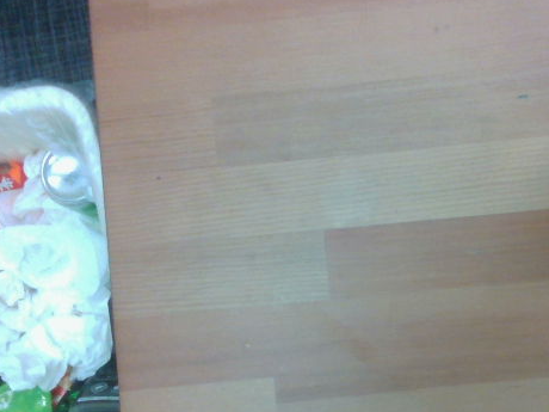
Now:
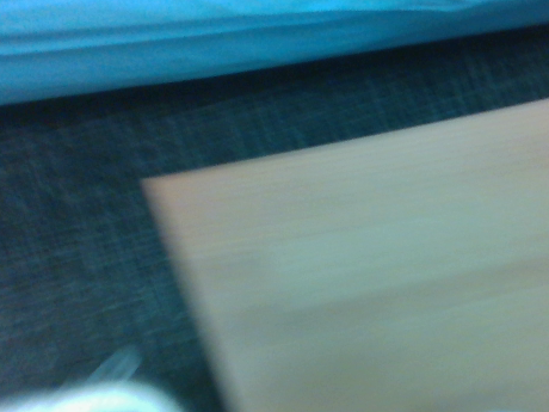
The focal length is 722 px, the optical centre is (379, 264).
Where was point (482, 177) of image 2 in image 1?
out of view
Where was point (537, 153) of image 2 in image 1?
out of view
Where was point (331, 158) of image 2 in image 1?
out of view
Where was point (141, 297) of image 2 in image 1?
hidden
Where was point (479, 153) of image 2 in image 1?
out of view
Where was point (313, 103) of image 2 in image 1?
out of view
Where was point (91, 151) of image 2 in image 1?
out of view
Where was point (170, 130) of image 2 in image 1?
out of view
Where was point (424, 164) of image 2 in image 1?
out of view
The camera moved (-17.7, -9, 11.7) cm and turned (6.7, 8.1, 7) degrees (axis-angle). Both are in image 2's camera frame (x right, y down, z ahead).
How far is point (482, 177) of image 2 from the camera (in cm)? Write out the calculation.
Same point in image 1: out of view, so can't triangulate
Depth: about 32.8 cm
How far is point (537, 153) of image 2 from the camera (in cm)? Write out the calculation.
Same point in image 1: out of view, so can't triangulate
Depth: about 33.2 cm
